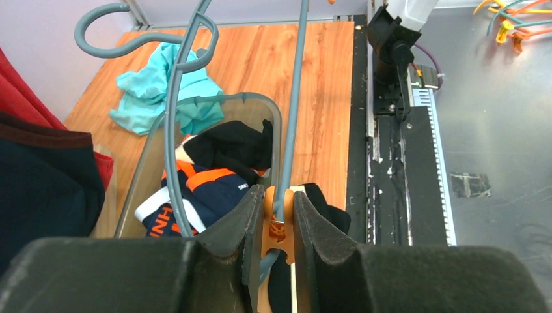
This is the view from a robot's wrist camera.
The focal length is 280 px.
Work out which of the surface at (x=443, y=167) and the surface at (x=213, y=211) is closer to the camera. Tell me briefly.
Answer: the surface at (x=213, y=211)
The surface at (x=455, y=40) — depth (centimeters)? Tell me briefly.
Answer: Depth: 64.2 cm.
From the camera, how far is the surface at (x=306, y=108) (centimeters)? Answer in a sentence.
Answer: It's about 60.4 cm away.
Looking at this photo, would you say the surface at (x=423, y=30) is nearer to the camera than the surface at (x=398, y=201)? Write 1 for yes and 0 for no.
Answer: 0
